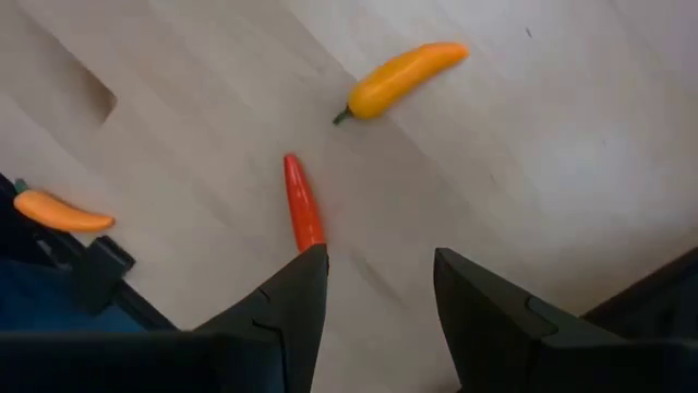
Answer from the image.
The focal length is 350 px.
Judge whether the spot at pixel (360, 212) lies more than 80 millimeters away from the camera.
yes
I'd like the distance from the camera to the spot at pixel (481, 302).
I'd estimate 76 millimeters.
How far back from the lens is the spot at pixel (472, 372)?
Its depth is about 80 millimeters.
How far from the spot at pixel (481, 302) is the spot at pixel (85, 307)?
Around 250 millimeters, point to point.
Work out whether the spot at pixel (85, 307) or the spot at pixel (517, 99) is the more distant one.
The more distant is the spot at pixel (85, 307).
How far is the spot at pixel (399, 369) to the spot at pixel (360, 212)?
roughly 100 millimeters
